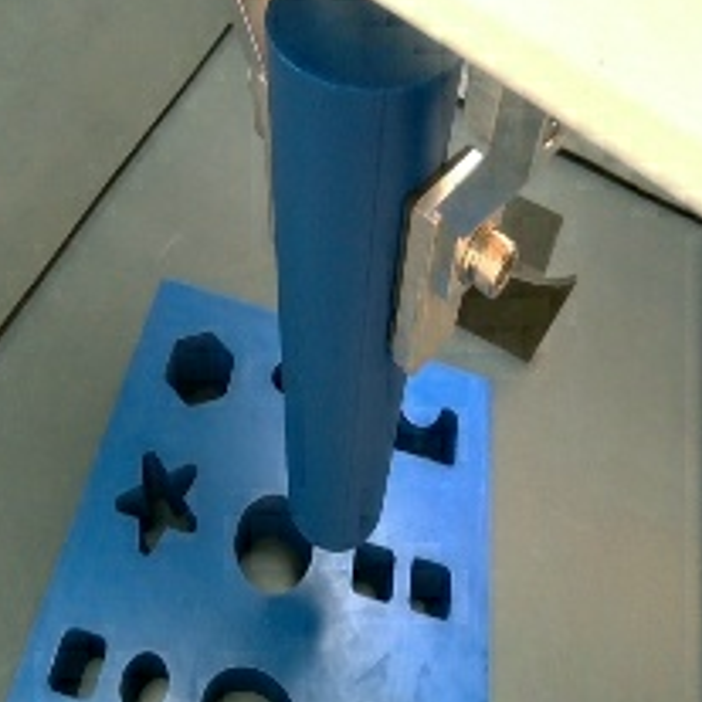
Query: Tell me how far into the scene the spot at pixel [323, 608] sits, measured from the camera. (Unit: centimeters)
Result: 27.5
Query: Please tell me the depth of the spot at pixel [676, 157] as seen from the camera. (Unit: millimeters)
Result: 66
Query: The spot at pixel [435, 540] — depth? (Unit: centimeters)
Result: 30.4
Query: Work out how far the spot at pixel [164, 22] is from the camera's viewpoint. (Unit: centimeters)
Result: 50.0
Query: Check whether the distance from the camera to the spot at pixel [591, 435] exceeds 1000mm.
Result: no
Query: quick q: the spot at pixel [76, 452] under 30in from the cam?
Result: yes
